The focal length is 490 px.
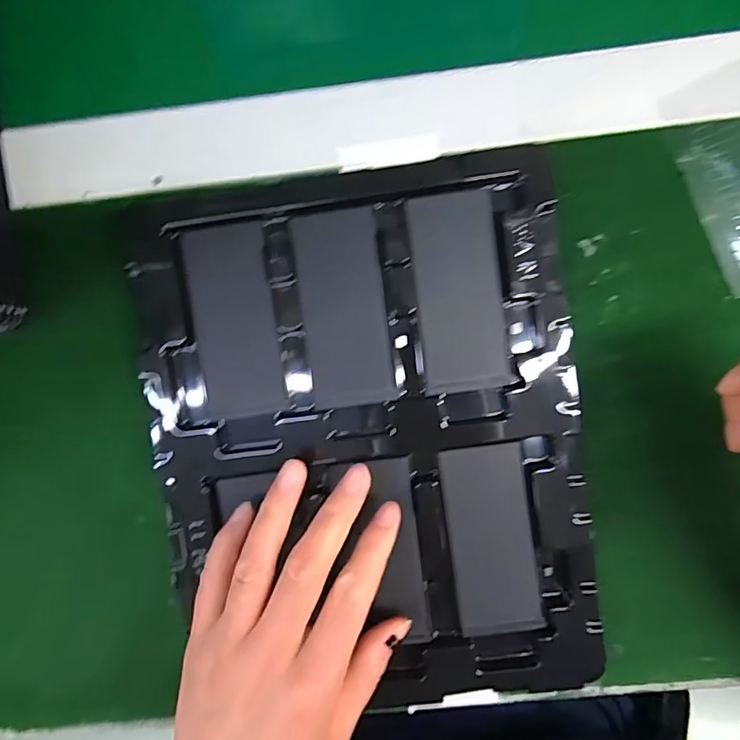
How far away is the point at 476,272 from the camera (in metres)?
0.250

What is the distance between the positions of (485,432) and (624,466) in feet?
0.253

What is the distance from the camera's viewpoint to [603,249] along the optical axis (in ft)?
0.840

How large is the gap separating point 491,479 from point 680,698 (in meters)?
0.260

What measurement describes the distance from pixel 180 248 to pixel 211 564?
0.518 ft

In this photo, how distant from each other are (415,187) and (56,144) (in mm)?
190

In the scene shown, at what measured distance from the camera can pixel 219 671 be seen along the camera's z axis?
0.219 metres

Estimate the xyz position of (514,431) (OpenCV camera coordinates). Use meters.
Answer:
(0.074, 0.032, 0.254)

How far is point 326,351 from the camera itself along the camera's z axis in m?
0.257

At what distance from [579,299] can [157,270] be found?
0.725ft

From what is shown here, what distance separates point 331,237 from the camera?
0.825 ft

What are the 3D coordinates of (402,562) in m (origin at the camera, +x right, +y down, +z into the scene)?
(0.017, 0.103, 0.264)

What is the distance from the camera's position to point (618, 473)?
0.263m

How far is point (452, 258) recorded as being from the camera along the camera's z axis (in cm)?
24.9

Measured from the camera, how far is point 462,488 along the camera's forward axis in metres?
0.257

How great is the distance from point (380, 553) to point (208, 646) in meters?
0.089

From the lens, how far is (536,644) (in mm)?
255

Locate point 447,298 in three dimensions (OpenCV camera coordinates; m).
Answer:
(0.040, -0.037, 0.252)
